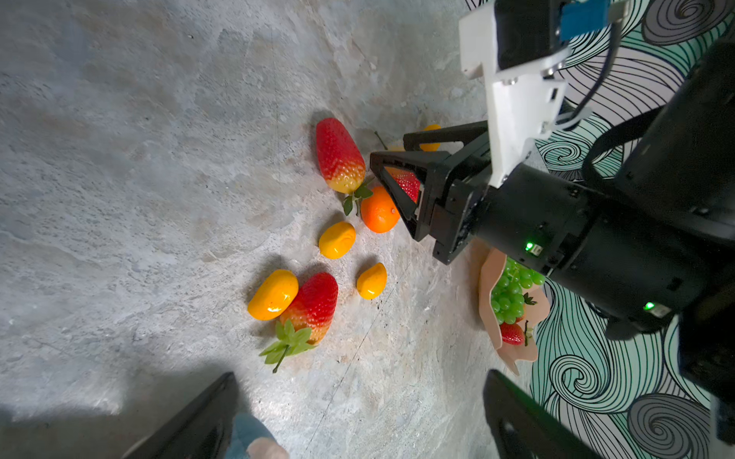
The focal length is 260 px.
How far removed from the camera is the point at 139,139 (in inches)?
5.93

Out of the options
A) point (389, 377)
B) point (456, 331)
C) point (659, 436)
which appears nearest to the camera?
point (389, 377)

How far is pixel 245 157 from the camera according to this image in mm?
189

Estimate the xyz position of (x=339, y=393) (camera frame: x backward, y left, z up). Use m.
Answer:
(-0.255, 0.022, -0.147)

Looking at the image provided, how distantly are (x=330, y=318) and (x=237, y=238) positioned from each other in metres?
0.09

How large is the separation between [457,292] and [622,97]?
0.49m

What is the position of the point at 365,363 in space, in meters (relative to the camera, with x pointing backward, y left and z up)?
(-0.277, -0.004, -0.130)

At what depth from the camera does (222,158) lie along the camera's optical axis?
179 millimetres

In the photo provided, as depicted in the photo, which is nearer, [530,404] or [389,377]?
[530,404]

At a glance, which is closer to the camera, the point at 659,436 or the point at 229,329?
the point at 229,329

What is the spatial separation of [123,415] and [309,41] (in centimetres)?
27.9

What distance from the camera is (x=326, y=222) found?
23.7cm

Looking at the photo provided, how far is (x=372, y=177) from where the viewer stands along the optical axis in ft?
0.89

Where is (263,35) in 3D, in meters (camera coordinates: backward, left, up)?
(-0.194, 0.074, 0.141)

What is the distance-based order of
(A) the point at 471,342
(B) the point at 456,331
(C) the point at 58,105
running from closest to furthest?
1. (C) the point at 58,105
2. (B) the point at 456,331
3. (A) the point at 471,342

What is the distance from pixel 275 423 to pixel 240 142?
211 millimetres

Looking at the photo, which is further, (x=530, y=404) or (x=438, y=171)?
(x=438, y=171)

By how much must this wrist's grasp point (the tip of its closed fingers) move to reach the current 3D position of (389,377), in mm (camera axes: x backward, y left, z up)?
(-208, -33, -107)

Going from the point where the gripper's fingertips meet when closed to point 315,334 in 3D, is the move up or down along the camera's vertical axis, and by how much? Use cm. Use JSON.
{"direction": "down", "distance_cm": 2.2}

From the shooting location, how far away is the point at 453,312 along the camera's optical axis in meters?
0.39

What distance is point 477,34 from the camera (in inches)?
5.11

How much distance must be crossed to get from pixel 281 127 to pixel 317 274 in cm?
11.6

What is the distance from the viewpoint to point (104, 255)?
14.3 cm

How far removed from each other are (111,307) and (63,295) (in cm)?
2.1

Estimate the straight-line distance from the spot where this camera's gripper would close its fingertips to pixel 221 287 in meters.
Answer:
0.13

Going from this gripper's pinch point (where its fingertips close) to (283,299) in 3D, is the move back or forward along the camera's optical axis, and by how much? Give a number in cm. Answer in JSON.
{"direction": "forward", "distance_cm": 9.5}

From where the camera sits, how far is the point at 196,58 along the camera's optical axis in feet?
0.55
